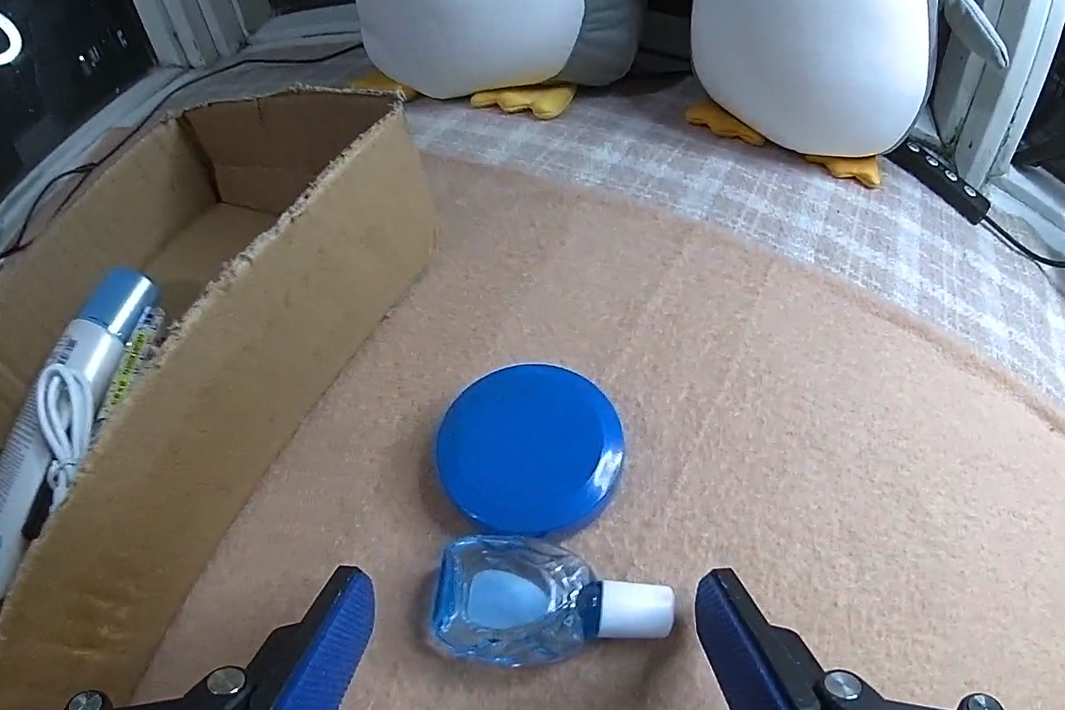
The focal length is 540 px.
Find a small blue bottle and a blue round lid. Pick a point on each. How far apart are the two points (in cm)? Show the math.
Small blue bottle: pixel (513, 599), depth ≈ 11.8 cm
Blue round lid: pixel (528, 444), depth ≈ 13.7 cm
Offset across the image ≈ 3.5 cm
Depth offset = 13.7 - 11.8 = 1.9 cm
Total distance = sqrt(offset across the image^2 + depth offset^2) = sqrt(3.5^2 + 1.9^2) = 4.0 cm
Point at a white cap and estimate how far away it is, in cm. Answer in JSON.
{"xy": [633, 608], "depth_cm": 11.6}
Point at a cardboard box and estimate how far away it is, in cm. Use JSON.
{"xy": [293, 171], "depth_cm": 19.1}
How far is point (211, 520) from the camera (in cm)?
13.1
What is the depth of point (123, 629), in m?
0.106
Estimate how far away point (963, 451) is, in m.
0.136
